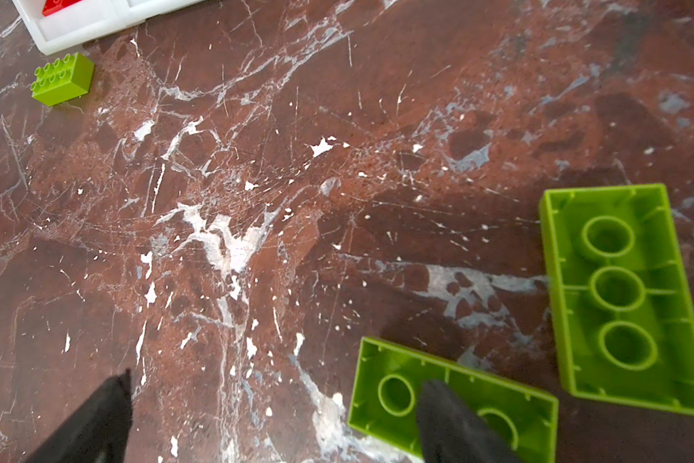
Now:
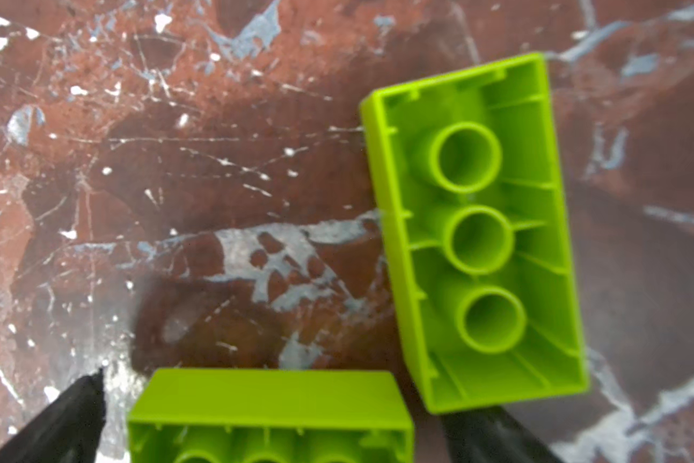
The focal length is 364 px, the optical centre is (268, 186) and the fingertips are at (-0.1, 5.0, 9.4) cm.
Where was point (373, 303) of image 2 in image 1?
[538, 341]
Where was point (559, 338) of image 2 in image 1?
[690, 376]
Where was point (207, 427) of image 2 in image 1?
[409, 359]
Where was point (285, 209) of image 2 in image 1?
[476, 261]
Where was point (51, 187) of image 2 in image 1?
[334, 220]
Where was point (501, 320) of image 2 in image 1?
[637, 350]
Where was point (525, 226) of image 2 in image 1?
[659, 293]
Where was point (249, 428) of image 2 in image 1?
[436, 366]
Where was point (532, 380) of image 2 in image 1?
[664, 400]
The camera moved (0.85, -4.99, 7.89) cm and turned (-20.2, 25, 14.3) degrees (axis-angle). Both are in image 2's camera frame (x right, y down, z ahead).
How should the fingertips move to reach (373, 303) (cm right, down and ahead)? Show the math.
In image 1: (538, 341)
Lens distortion: small
Without the rotation = (538, 341) rotated by (20.2, -25, -14.3) degrees = (344, 152)
Disparity in y = 152 - 303 = -151 px
Pixels from centre = 152 - 186 = -34 px
Depth = (focal length * move down - pixels from centre * move ahead) / disparity = (364 * (-4.99) - (-34) * 7.89) / (-151) = (-1816.36 - (-268.26)) / (-151) = -1548.1 / (-151) = 10.3 cm
Right of the camera ~ 3.0 cm
Down from the camera ~ 3.1 cm
From the fingertips = (right, down, depth) - fingertips = (3.0, 3.1, 10.3) - (-0.1, 5.0, 9.4) = (3.1, -1.9, 0.9) cm
Would closing now pinch that exact spot? no
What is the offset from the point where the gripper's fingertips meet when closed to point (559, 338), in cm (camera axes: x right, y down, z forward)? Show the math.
In image 1: (690, 376)
Lens distortion: small
Without the rotation = (690, 376) rotated by (20.2, -25, -14.3) degrees = (428, 146)
Disparity in y = 146 - 338 = -192 px
Pixels from centre = 146 - 186 = -40 px
Depth = (focal length * move down - pixels from centre * move ahead) / disparity = (364 * (-4.99) - (-40) * 7.89) / (-192) = (-1816.36 - (-315.6)) / (-192) = -1500.76 / (-192) = 7.8 cm
Right of the camera ~ 6.3 cm
Down from the camera ~ 3.1 cm
From the fingertips = (right, down, depth) - fingertips = (6.3, 3.1, 7.8) - (-0.1, 5.0, 9.4) = (6.4, -1.9, -1.6) cm
Would closing now pinch that exact spot? no
